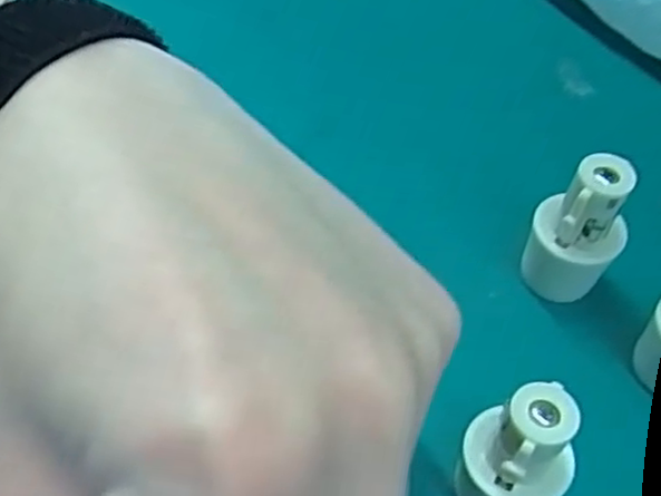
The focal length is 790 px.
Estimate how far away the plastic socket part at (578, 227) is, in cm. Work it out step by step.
Opposite edges: (632, 164), (529, 288)
Physical size ≈ 4.2 cm
Size in pixels = √((632 - 529)² + (288 - 164)²) = 161 px
Distance = focal length × physical size / size in pixels = 790 × 4.2 / 161 = 20.6 cm
